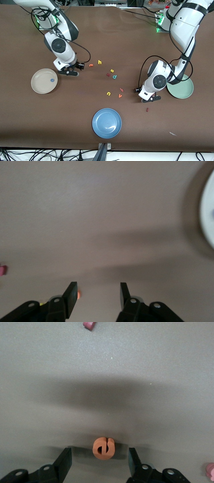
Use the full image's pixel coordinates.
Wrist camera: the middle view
alignment offset from the gripper's centerline to the beige plate at (x=208, y=221) (cm; positive means right and up): (18.2, 8.8)
fingertip distance (the pink scrap at (x=2, y=270)) (cm): 21.5
